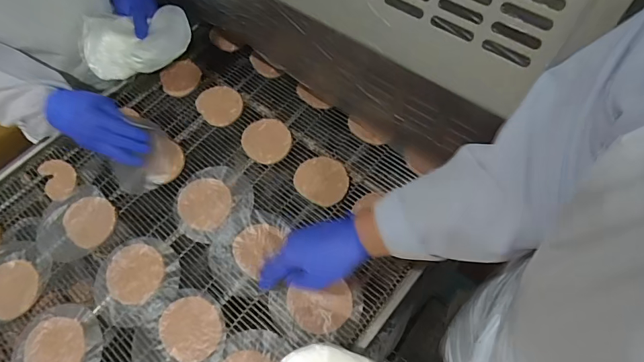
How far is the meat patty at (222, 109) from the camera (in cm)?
69.9
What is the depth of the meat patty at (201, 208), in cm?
61.2
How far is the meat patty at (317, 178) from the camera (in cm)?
61.3
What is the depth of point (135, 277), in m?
0.568
